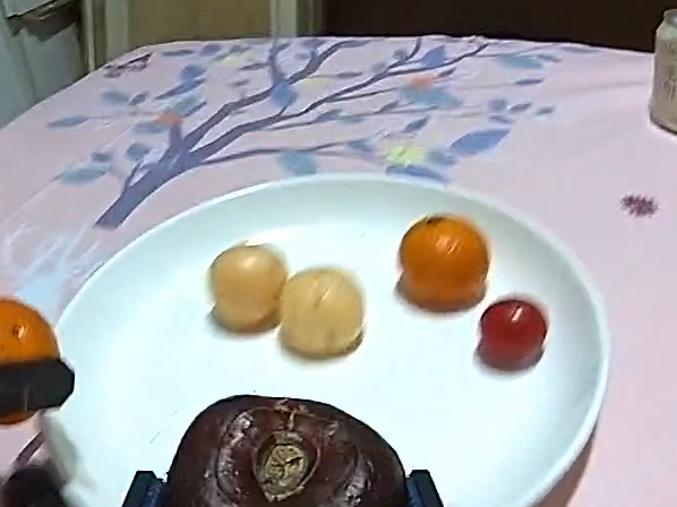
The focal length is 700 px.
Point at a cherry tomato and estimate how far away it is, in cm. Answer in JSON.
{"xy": [510, 321], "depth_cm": 29.4}
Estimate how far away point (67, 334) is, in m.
0.333
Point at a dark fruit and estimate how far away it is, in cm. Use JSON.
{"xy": [283, 495], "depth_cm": 11.0}
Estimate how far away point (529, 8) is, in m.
1.217
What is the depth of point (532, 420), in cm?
27.5
